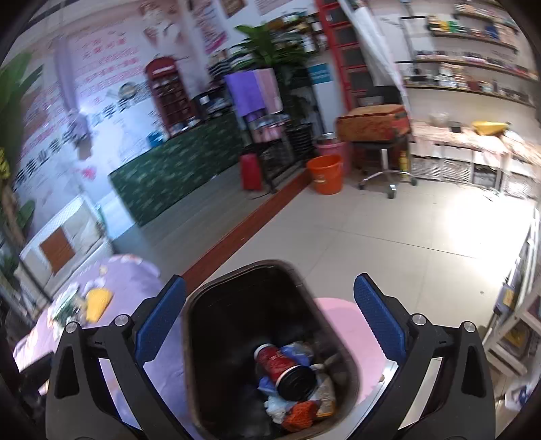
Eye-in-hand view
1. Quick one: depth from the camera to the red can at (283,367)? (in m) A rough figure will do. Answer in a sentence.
The camera sees the red can at (283,367) at a depth of 0.3 m.
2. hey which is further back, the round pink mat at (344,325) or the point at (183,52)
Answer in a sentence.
Of the round pink mat at (344,325) and the point at (183,52), the more remote from the camera is the point at (183,52).
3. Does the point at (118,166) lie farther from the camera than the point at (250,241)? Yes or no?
Yes.
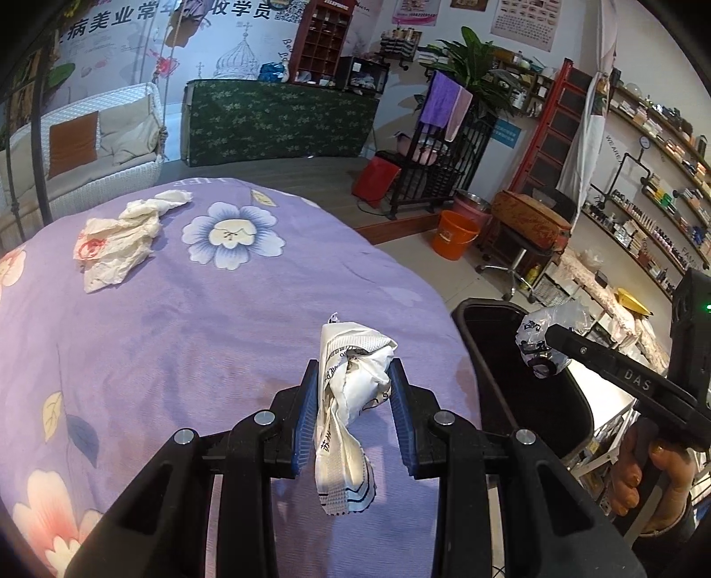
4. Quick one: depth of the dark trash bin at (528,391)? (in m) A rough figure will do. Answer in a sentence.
The camera sees the dark trash bin at (528,391) at a depth of 0.4 m.
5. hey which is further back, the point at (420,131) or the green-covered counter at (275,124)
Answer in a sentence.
Of the point at (420,131) and the green-covered counter at (275,124), the more remote from the camera is the green-covered counter at (275,124).
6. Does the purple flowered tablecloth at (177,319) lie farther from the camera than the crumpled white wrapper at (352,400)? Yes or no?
Yes.
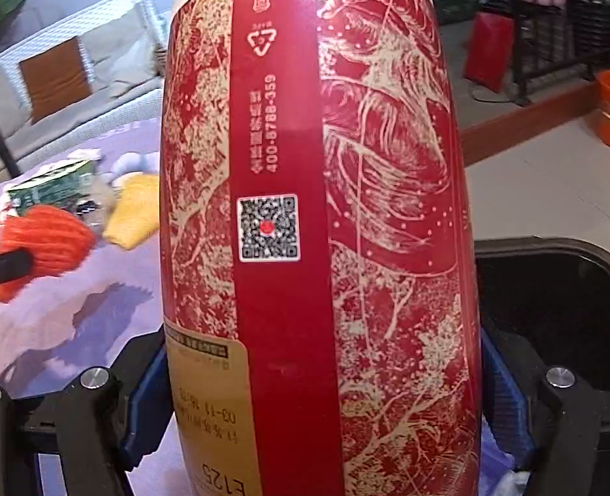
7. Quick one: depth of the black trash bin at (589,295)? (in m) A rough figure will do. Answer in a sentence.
The camera sees the black trash bin at (589,295) at a depth of 0.3 m.
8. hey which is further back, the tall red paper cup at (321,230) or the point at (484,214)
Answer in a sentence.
Of the tall red paper cup at (321,230) and the point at (484,214), the more remote from the camera is the point at (484,214).
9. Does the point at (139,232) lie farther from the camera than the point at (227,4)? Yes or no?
Yes.
